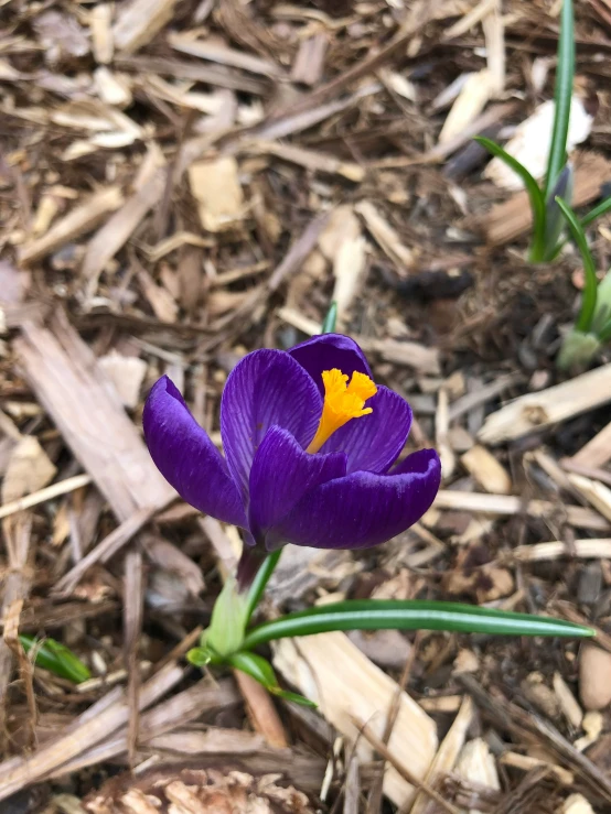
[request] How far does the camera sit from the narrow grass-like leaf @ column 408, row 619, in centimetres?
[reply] About 23.7 cm.
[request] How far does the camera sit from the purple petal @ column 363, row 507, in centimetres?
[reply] About 20.6 cm.
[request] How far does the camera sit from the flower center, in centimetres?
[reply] About 21.5 cm.
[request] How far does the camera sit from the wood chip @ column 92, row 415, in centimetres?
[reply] About 28.6 cm.
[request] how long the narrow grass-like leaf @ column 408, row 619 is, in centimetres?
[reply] around 7.1 cm
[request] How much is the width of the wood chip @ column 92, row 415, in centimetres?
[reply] 1.7 cm
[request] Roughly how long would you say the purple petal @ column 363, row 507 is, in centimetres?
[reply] It measures roughly 3.2 cm.
